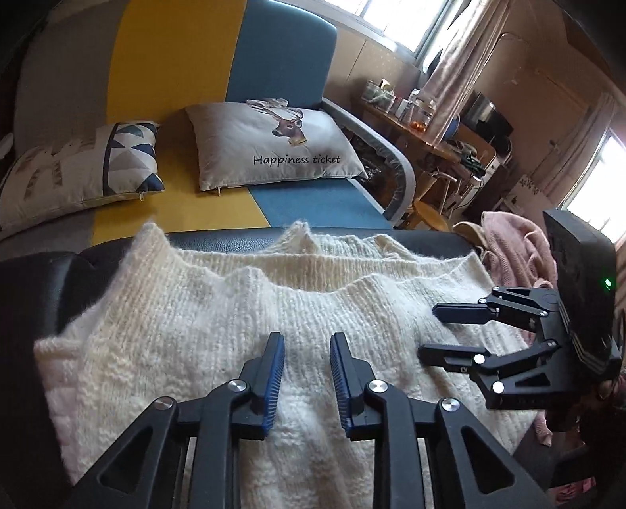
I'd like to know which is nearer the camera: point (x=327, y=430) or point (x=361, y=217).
point (x=327, y=430)
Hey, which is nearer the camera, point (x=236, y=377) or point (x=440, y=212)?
point (x=236, y=377)
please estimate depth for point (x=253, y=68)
approx. 594 millimetres
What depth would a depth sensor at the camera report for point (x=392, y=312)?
approx. 158 millimetres
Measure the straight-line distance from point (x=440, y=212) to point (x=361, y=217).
approx. 1257 millimetres
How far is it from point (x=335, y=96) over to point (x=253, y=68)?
approx. 633 millimetres
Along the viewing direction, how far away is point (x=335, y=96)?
approx. 1095 millimetres
